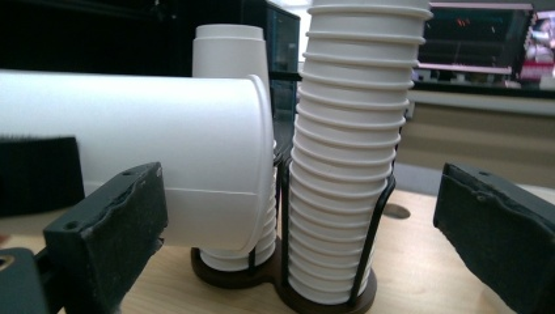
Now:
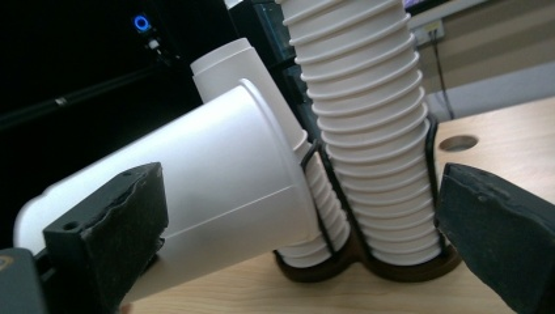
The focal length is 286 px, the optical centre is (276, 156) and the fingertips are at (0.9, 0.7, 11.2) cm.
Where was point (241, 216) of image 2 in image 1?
[190, 199]
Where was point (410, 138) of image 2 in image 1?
[368, 187]
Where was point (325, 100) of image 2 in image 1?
[311, 120]
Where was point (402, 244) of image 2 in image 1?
[319, 280]
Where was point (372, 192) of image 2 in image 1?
[313, 223]
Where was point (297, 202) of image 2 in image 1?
[252, 210]
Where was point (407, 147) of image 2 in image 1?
[362, 195]
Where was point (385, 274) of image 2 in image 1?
[292, 303]
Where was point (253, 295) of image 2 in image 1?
[155, 279]
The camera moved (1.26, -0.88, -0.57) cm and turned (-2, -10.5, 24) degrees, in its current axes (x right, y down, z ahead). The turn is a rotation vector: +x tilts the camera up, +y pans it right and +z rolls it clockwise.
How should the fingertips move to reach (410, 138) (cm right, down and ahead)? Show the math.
Match in image 1: (368, 187)
Lens distortion: small
Corrected for the turn = (368, 187) rotated by (2, 10.5, -24) degrees = (432, 125)
Disparity in x = 432 − 410 = 22 px
Pixels from centre = 432 − 276 = 156 px
Depth = (focal length × move right − pixels from centre × move ahead) ÷ disparity = (286 × 1.26 − 156 × (-0.57)) ÷ 22 = (360.36 − (-88.92)) ÷ 22 = 449.28 ÷ 22 = 20.4 cm
Right of the camera = (x − centre x) × depth ÷ focal length = (410 − 276) × 20.4 ÷ 286 = 9.6 cm
Down from the camera = (y − centre y) × depth ÷ focal length = (138 − 156) × 20.4 ÷ 286 = -1.3 cm
From the fingertips = (right, down, depth) − fingertips = (9.6, -1.3, 20.4) − (0.9, 0.7, 11.2) = (8.7, -2.0, 9.2) cm
Is that point where the fingertips would close? no
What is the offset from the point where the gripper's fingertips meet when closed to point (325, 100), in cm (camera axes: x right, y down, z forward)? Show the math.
Match in image 1: (311, 120)
Lens distortion: small
Corrected for the turn = (311, 120) rotated by (2, 10.5, -24) degrees = (344, 86)
Disparity in x = 344 − 325 = 19 px
Pixels from centre = 344 − 276 = 68 px
Depth = (focal length × move right − pixels from centre × move ahead) ÷ disparity = (286 × 1.26 − 68 × (-0.57)) ÷ 19 = (360.36 − (-38.76)) ÷ 19 = 399.12 ÷ 19 = 21.0 cm
Right of the camera = (x − centre x) × depth ÷ focal length = (325 − 276) × 21.0 ÷ 286 = 3.6 cm
Down from the camera = (y − centre y) × depth ÷ focal length = (100 − 156) × 21.0 ÷ 286 = -4.1 cm
From the fingertips = (right, down, depth) − fingertips = (3.6, -4.1, 21.0) − (0.9, 0.7, 11.2) = (2.7, -4.8, 9.8) cm
Is that point where the fingertips would close? no
